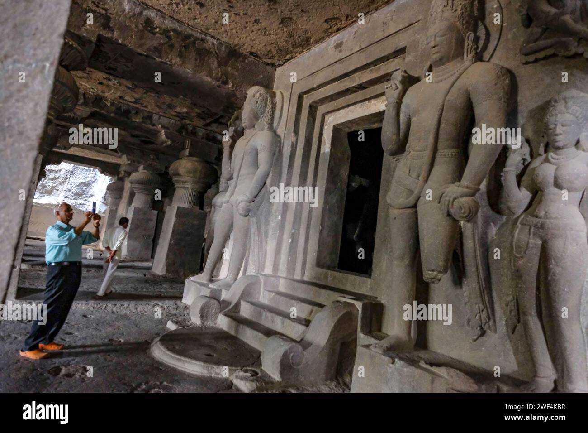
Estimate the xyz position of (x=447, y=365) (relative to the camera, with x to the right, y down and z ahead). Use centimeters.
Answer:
(90, 88, 205)

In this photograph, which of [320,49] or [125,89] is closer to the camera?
[320,49]

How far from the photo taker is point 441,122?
2.33m

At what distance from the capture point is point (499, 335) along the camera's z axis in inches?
81.6

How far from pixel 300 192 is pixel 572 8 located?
9.05 ft

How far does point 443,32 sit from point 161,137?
6371 mm

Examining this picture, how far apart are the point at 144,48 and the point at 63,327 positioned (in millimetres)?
3123

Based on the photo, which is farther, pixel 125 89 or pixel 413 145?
pixel 125 89

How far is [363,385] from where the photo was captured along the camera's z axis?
7.29ft

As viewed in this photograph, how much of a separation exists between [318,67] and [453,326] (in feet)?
10.4

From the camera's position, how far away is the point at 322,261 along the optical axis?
151 inches

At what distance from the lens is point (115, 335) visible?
3164 millimetres

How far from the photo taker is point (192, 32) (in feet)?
14.0

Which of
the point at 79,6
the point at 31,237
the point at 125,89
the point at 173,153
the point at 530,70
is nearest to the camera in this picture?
the point at 530,70

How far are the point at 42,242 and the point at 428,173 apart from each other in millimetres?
13469

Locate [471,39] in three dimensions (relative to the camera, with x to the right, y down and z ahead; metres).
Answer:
(1.21, -1.21, 2.37)

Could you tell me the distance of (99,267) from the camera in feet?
22.7

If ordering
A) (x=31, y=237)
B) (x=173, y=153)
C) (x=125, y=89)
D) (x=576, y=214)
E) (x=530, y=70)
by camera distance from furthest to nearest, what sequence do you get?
1. (x=31, y=237)
2. (x=173, y=153)
3. (x=125, y=89)
4. (x=530, y=70)
5. (x=576, y=214)

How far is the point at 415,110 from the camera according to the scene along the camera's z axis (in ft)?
8.20

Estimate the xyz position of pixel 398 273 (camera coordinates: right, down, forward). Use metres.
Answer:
(0.74, 0.40, 2.46)

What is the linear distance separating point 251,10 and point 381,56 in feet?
5.09

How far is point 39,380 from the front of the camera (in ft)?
7.12

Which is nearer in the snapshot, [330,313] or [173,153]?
[330,313]
